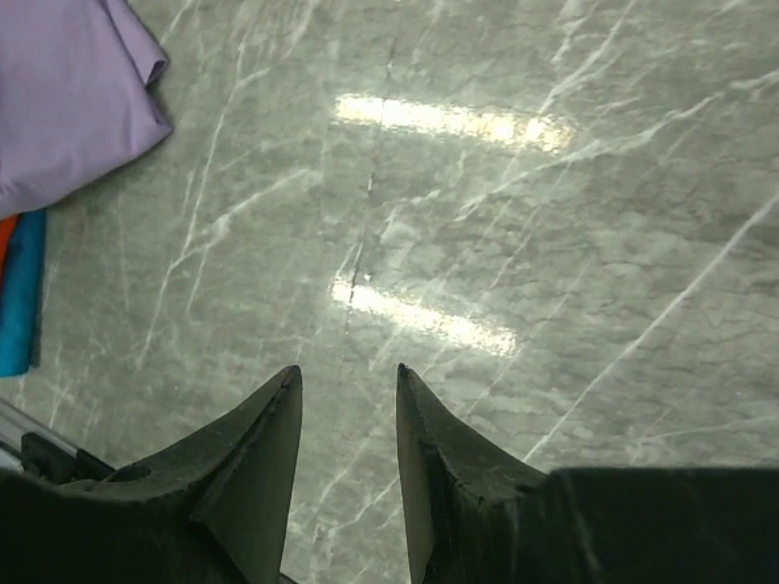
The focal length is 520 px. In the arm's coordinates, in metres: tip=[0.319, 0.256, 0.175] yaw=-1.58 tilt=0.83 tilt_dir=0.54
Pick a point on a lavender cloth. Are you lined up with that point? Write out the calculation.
Lavender cloth: at (41, 102)
Where the gripper would land, going straight down: (504, 299)
Gap right in the picture ≈ -0.346 m
Gap up in the picture ≈ 0.130 m
Picture right, in the arm's axes = (cos(yaw), sin(yaw)) = (cos(-1.58), sin(-1.58)) = (-0.009, -1.000)
Picture up, in the arm's axes = (-sin(yaw), cos(yaw)) = (1.000, -0.009)
Move = gap right * picture right + gap up * picture up = -0.346 * (-0.009, -1.000) + 0.130 * (1.000, -0.009) = (0.133, 0.345) m
New position = tip + move = (0.319, 0.256) + (0.133, 0.345) = (0.452, 0.601) m
Distance to move = sqrt(0.133^2 + 0.345^2) = 0.370 m
Lined up (within 0.02 m)? 0.370 >= 0.02, so no
